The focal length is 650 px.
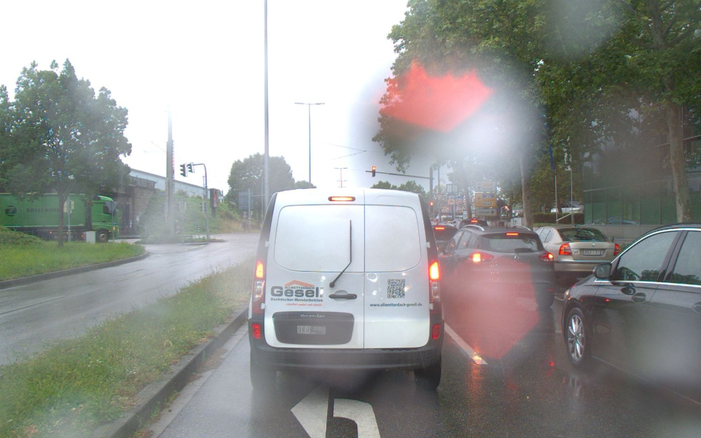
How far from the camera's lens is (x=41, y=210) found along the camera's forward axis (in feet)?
165

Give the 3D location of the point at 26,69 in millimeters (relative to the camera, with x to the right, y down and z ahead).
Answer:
(-15813, -6965, 31880)

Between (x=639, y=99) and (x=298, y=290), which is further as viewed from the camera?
(x=639, y=99)

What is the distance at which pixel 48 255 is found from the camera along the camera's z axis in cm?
2730

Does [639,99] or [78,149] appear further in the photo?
[78,149]

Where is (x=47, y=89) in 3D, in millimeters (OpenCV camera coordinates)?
(-14093, -5722, 30351)

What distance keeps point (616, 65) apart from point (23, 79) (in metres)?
27.4

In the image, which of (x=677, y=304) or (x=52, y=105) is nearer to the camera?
(x=677, y=304)

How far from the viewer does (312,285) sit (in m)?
5.48

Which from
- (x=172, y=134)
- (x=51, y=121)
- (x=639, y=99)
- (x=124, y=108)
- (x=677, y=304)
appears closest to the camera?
(x=677, y=304)

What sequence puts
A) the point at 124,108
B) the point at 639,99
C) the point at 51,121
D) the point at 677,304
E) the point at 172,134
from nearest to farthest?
1. the point at 677,304
2. the point at 639,99
3. the point at 51,121
4. the point at 124,108
5. the point at 172,134

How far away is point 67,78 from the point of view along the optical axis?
31277 millimetres

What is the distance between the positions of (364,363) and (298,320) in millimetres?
654

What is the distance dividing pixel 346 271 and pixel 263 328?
0.83 metres

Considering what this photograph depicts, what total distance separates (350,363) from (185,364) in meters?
1.37

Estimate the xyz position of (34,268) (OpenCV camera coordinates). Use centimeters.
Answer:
(-1045, 157, 2159)

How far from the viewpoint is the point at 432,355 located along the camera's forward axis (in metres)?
5.45

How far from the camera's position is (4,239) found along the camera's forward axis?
31651 mm

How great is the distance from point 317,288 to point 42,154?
95.4ft

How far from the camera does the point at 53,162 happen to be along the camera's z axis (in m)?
34.9

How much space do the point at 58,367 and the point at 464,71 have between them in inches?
568

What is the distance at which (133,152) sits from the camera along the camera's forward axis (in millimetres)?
33025

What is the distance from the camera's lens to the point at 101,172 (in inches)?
1259
